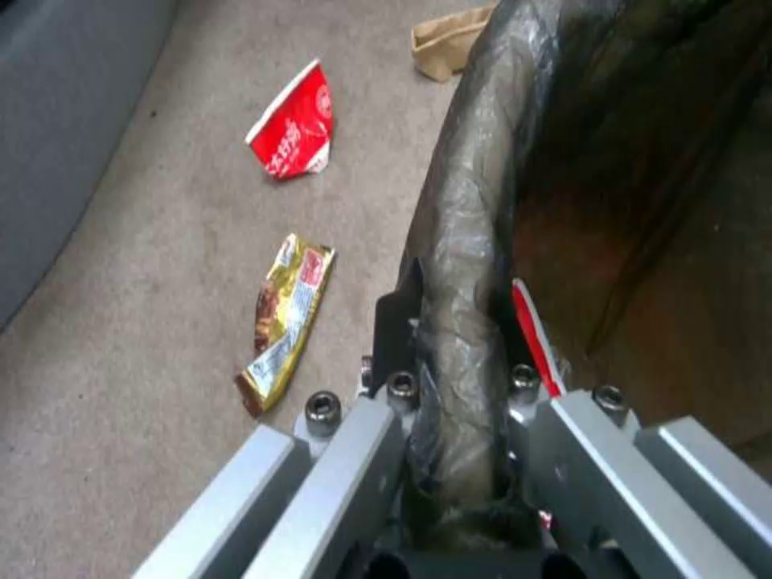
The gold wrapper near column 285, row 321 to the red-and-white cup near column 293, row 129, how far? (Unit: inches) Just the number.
10.0
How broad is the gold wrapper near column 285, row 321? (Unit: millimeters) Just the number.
64
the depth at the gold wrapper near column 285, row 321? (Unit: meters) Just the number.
0.480
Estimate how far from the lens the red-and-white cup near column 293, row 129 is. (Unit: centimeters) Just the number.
61.1
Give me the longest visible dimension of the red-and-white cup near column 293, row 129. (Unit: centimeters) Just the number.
15.1
